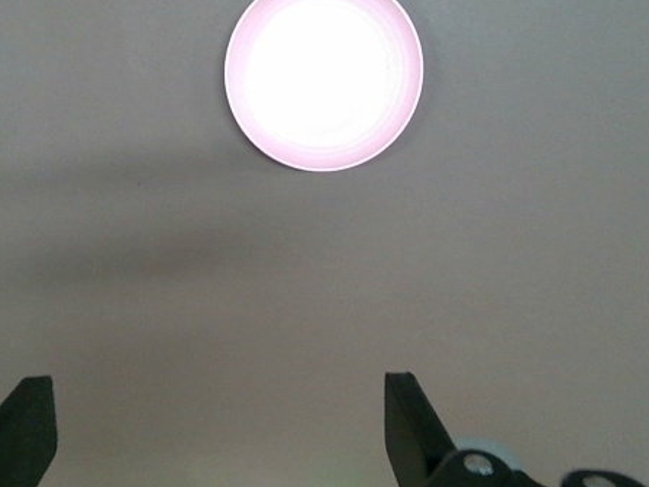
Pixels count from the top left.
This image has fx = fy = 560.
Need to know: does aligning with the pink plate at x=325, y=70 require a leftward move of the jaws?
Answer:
no
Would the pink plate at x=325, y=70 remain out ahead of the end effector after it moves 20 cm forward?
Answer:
yes
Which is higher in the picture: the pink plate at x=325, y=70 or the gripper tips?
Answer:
the pink plate at x=325, y=70
